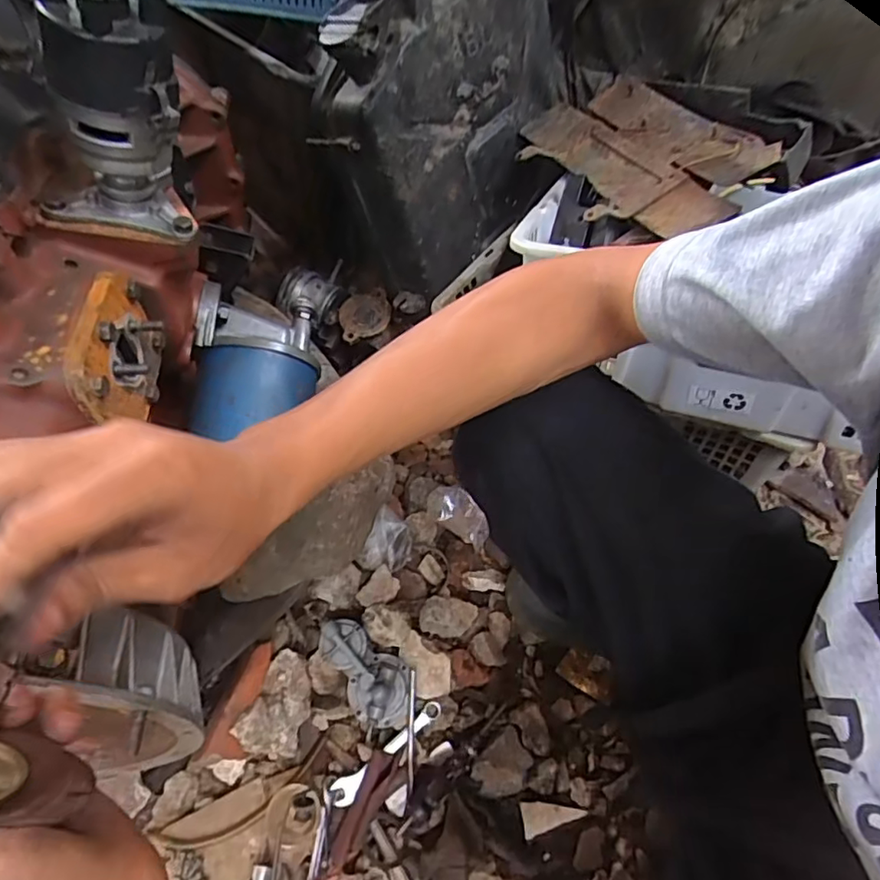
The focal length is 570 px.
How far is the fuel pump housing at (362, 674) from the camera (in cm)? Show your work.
Edges: (340, 618), (402, 729)
Physical span parallel to the image plane ≈ 14.8 cm
Span in the image = √((402 - 340)² + (729 - 618)²) = 127 px
Distance = focal length · physical span / span in the image = 570 · 14.8 / 127 = 66.4 cm
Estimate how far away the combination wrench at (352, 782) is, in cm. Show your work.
Edges: (331, 804), (434, 701)
Physical span parallel to the image plane ≈ 16.3 cm
Span in the image = √((434 - 331)² + (804 - 701)²) = 146 px
Distance = focal length · physical span / span in the image = 570 · 16.3 / 146 = 63.6 cm
